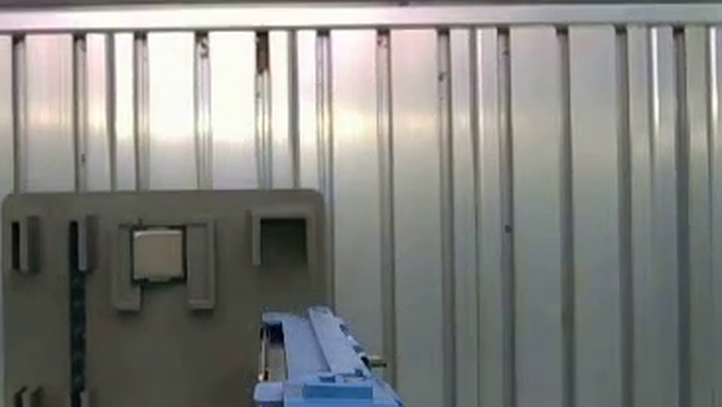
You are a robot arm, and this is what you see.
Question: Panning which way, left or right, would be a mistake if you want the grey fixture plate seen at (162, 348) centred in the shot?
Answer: Right

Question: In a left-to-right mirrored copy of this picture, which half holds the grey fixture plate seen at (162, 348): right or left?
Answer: Right

